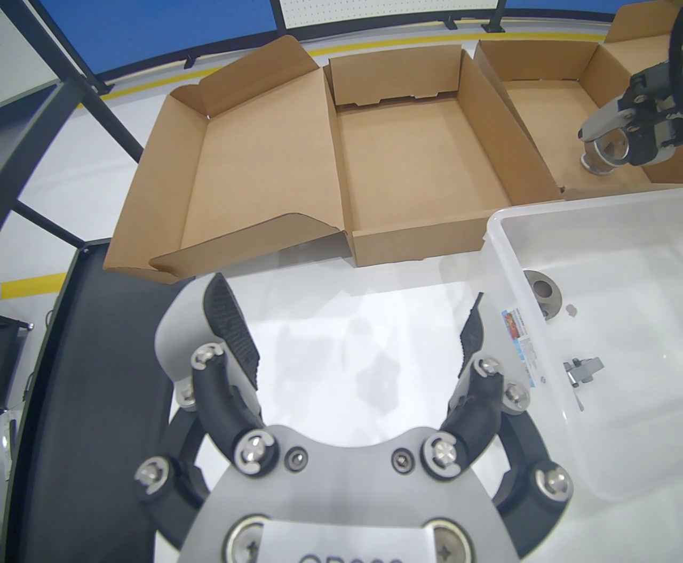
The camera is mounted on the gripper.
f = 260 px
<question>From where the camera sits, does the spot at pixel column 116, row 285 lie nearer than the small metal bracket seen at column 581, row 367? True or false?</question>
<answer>false</answer>
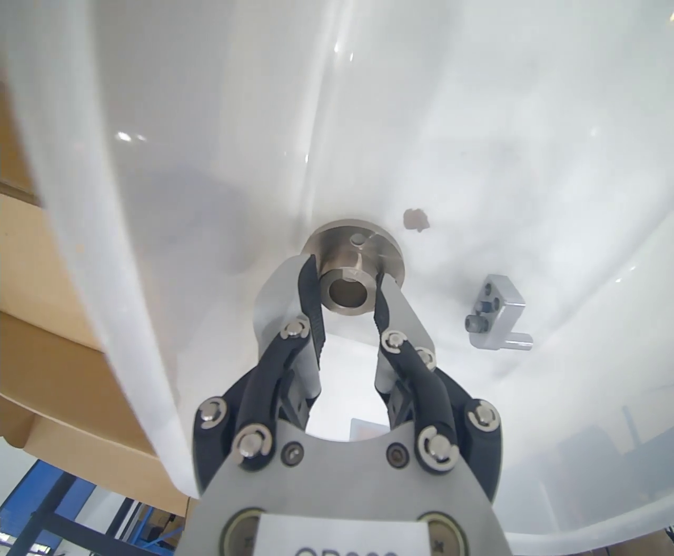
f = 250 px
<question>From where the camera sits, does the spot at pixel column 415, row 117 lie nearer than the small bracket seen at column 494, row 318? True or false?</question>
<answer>true</answer>
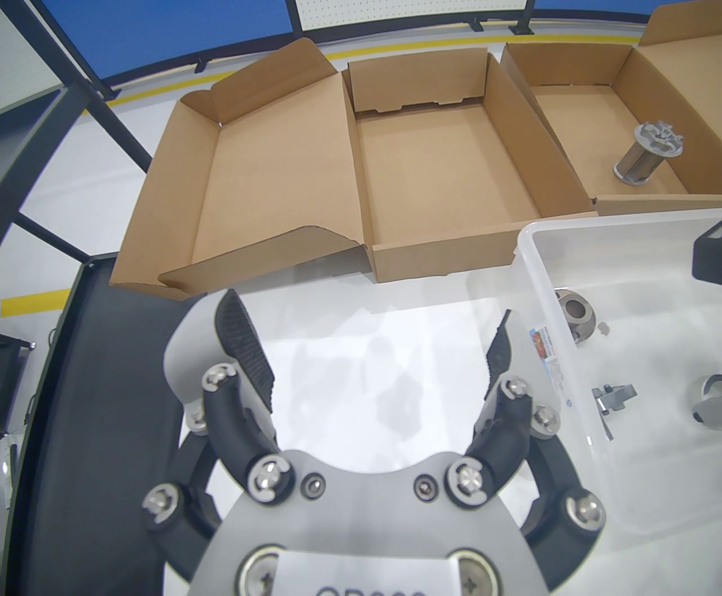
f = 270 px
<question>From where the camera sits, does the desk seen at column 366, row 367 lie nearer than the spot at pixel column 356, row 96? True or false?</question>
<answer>true</answer>
